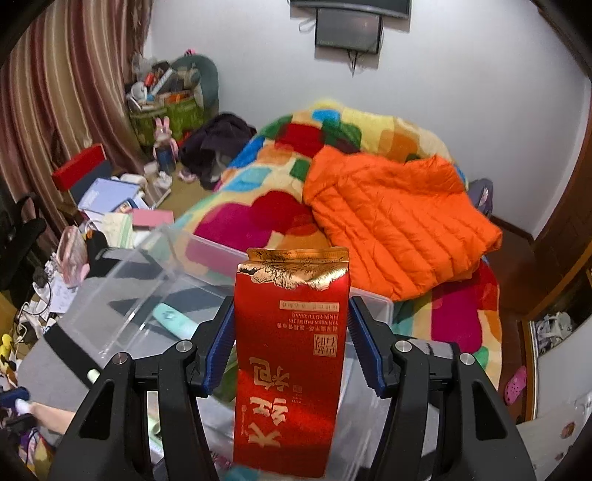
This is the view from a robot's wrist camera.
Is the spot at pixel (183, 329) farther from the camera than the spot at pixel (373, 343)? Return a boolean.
true
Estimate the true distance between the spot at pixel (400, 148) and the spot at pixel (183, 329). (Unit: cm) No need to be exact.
about 77 centimeters
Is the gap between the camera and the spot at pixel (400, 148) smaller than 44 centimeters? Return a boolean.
false
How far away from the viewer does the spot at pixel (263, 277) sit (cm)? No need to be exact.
about 10 centimeters
